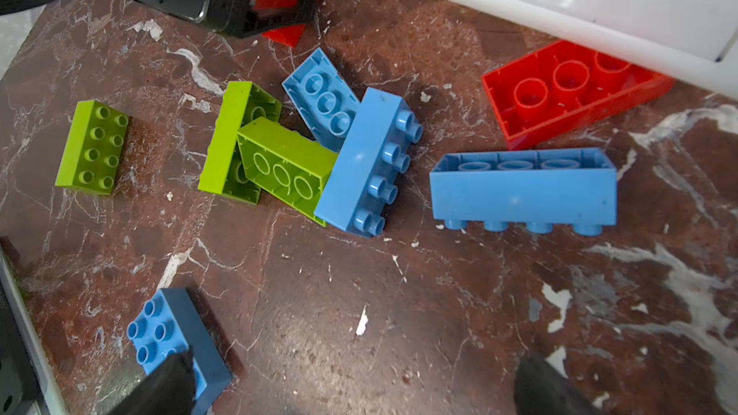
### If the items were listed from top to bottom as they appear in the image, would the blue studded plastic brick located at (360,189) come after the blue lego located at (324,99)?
Yes

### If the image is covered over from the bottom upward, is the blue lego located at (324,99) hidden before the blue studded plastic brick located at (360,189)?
No

